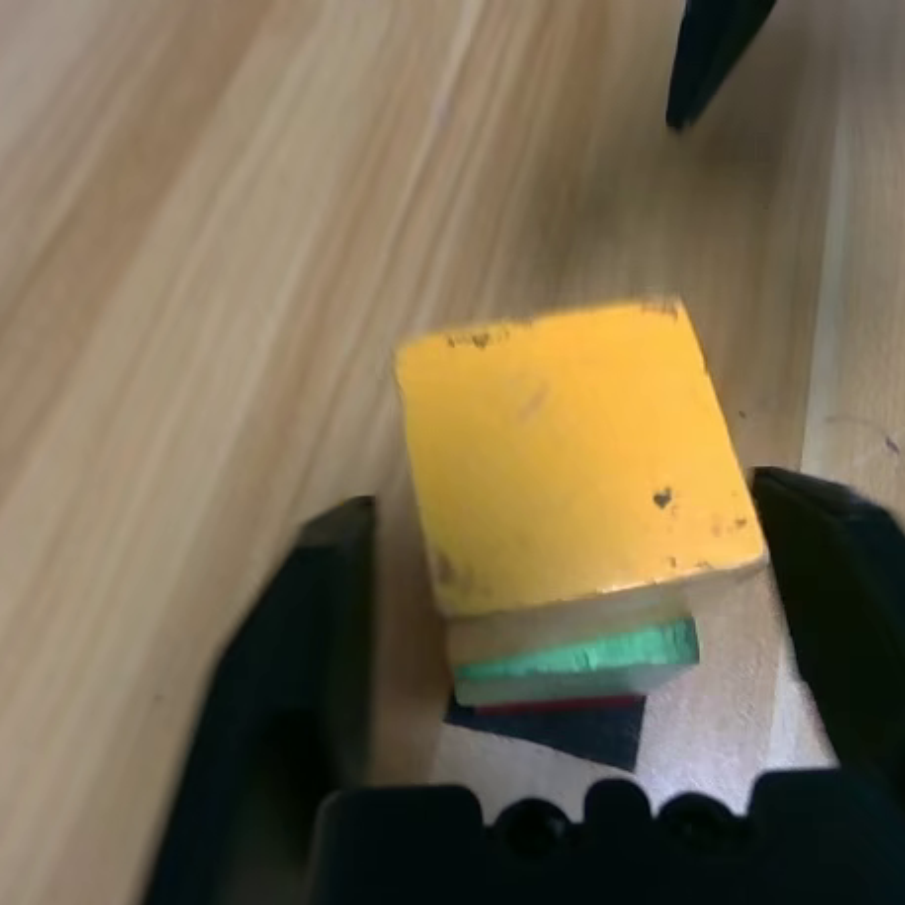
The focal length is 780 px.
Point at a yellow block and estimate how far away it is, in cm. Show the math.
Pixel: (577, 475)
Endpoints: (416, 485), (725, 427)
Apparent size = sqrt((725 - 416)^2 + (485 - 427)^2) = 314 px
Physical size ≈ 4.2 cm
Distance = focal length * physical size / apparent size = 780 * 4.2 / 314 = 10.4 cm
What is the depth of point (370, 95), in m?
0.273
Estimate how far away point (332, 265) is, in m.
0.247
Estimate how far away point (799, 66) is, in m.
0.279
